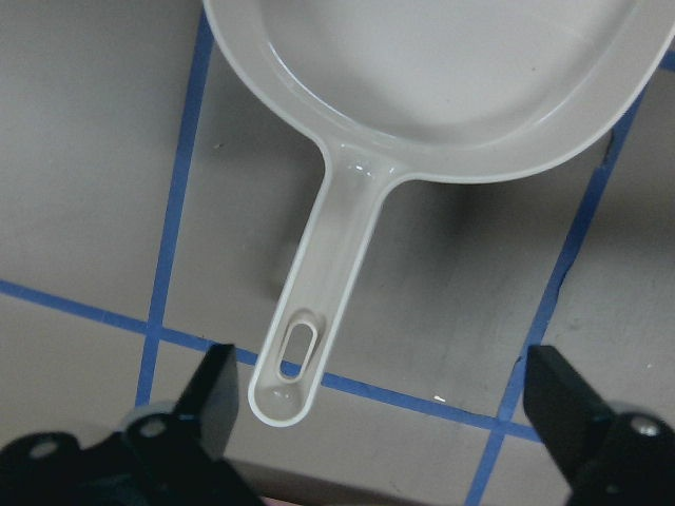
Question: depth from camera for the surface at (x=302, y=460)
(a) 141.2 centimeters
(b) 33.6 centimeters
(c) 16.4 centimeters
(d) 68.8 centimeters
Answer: b

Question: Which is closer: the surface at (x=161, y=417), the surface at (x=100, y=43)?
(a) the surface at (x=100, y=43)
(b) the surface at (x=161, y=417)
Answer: b

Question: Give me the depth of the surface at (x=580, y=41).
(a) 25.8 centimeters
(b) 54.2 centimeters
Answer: a

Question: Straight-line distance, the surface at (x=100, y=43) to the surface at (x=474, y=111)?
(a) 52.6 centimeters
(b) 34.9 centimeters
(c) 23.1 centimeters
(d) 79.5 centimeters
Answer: c

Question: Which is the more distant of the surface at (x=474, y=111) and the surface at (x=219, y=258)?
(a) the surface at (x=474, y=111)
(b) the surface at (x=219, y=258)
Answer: b

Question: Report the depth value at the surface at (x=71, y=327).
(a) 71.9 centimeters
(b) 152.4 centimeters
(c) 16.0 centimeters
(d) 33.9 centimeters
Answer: d

